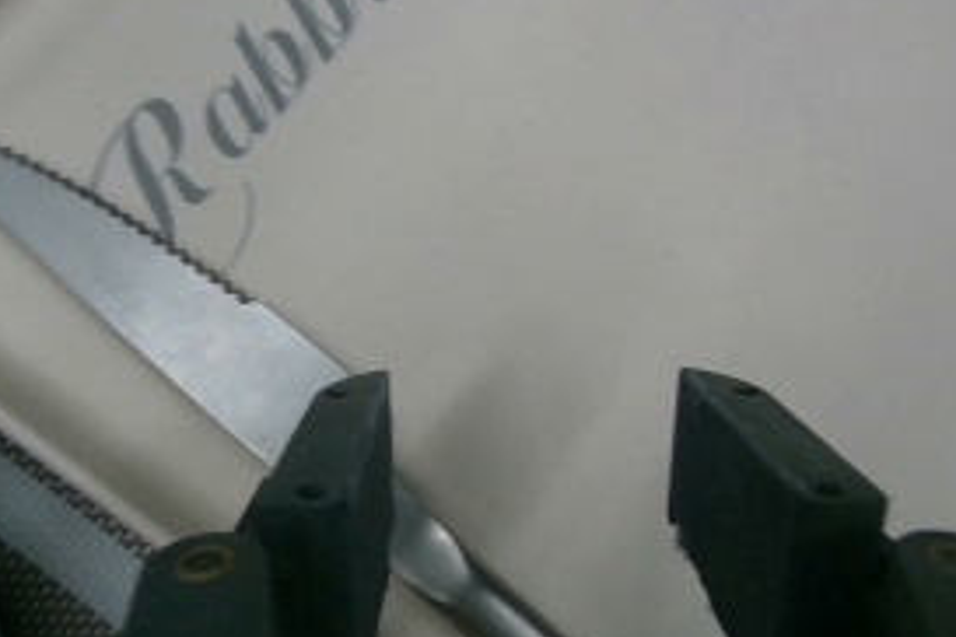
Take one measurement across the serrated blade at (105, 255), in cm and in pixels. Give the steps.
Real size ≈ 1.6 cm
Edges: (74, 293), (135, 221)
Size in the image = √((135 - 74)² + (293 - 221)²) = 94 px
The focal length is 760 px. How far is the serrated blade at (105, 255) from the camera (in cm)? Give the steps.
Distance = focal length × real size / size in the image = 760 × 1.6 / 94 = 12.9 cm
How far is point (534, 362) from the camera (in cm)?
13.9
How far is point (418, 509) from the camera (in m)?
0.13
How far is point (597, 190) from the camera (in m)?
0.14
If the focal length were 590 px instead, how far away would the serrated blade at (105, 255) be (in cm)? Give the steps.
Distance = focal length × real size / size in the image = 590 × 1.6 / 94 = 10.0 cm
